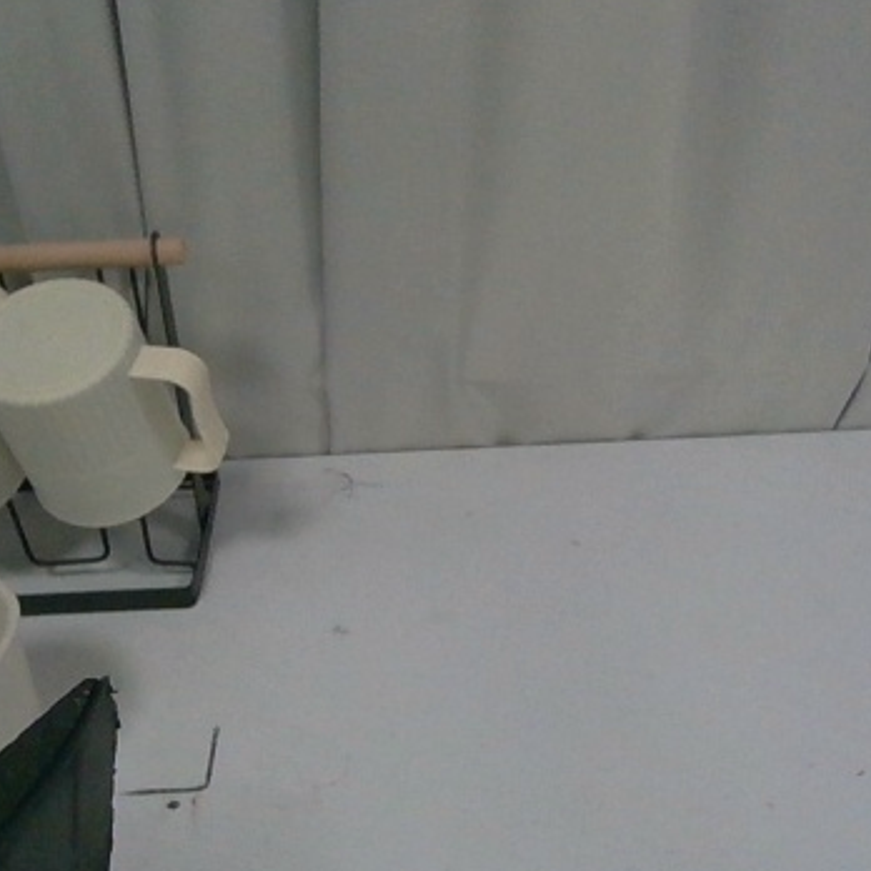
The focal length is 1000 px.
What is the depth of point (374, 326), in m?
0.59
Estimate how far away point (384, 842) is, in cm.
39.5
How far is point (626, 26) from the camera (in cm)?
49.2
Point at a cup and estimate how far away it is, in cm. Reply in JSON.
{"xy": [63, 371], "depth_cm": 42.3}
